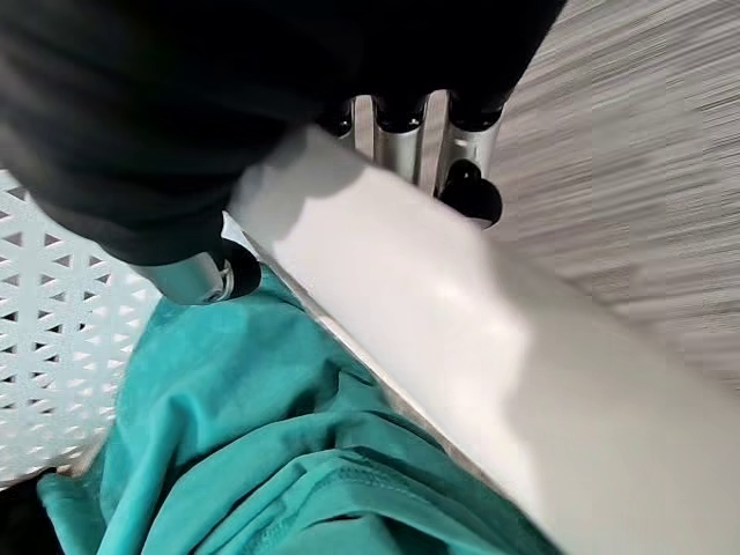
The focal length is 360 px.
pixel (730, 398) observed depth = 5.9 centimeters.
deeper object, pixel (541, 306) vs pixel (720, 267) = Pixel (720, 267).
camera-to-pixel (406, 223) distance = 7.5 centimeters.
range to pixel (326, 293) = 8.4 centimeters.
